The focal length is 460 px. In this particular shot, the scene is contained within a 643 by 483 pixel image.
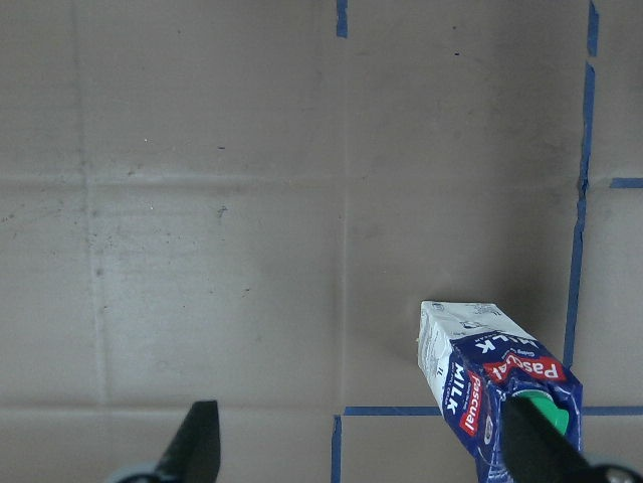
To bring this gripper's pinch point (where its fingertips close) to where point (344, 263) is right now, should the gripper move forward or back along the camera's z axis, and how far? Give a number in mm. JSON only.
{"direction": "forward", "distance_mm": 306}

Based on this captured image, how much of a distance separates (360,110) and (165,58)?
0.190m

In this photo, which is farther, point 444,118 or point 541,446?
point 444,118

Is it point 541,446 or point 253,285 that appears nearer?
point 541,446

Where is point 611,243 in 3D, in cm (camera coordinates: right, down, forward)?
(28.5, 0.5, 46.5)

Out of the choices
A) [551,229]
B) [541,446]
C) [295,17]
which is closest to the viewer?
[541,446]

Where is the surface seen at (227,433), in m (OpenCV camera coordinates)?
(-0.106, 0.205, 0.490)

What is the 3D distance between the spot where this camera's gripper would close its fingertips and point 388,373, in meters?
0.337

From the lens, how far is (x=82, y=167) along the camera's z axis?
451 millimetres

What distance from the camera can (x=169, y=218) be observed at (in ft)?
1.504

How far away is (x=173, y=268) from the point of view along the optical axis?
465 mm

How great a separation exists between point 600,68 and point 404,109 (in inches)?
7.51

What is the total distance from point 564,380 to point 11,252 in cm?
50.3

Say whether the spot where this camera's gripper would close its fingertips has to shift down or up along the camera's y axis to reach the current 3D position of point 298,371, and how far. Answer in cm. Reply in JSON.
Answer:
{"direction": "down", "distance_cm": 7.8}

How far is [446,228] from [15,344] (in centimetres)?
45.5

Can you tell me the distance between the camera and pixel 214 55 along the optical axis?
0.437 metres

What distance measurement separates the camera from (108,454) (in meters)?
0.493

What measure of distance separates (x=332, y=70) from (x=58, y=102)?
0.861 ft

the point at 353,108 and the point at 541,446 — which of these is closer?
the point at 541,446

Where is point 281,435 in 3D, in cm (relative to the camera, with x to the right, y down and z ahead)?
(-4.8, 20.8, 49.1)

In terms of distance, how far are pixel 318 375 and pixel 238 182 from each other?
0.214 meters

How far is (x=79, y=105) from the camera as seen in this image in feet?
1.451

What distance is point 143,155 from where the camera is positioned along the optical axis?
0.449 m

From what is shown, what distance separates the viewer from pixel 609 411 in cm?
49.1

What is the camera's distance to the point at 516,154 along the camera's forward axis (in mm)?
452

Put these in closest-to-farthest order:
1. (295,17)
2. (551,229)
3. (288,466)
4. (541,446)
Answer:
(541,446) → (295,17) → (551,229) → (288,466)

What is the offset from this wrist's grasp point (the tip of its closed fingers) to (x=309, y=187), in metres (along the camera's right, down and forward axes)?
(-0.028, -0.110, 0.296)
